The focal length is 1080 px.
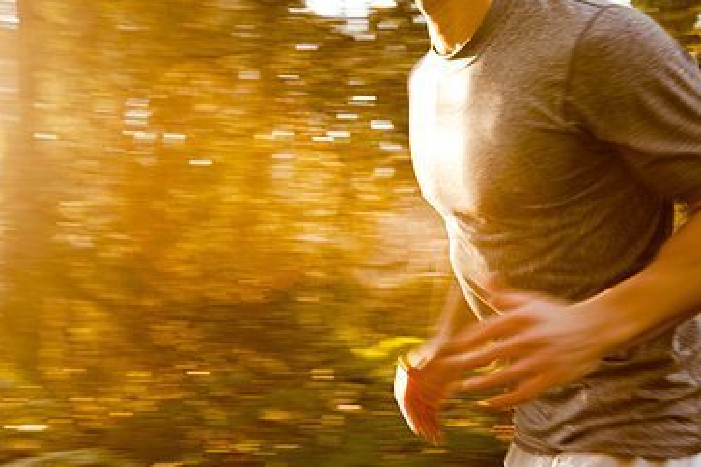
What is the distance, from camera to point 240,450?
421cm

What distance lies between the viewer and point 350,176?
461 cm

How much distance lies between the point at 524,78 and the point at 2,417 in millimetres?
3159

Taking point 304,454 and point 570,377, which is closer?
point 570,377

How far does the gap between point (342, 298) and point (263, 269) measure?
13.9 inches

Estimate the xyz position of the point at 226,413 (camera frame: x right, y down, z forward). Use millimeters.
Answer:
(-492, 719, 4313)

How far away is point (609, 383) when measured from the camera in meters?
1.88

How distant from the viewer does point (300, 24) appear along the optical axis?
15.1ft

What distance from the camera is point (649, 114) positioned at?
5.55ft

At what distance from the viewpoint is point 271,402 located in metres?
4.28

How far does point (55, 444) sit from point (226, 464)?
2.30 feet

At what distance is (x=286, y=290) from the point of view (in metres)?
4.52

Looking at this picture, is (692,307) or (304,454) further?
(304,454)

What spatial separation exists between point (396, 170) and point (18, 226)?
1583 millimetres

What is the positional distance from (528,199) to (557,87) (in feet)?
0.67

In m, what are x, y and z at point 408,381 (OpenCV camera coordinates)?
(0.12, 0.30, 2.17)

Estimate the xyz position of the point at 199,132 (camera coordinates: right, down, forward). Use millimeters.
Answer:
(-636, -429, 4547)

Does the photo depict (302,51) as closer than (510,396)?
No

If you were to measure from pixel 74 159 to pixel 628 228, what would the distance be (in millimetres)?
3075

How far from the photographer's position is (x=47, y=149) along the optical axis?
4447 millimetres

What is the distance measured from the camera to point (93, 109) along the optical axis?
4.51 m
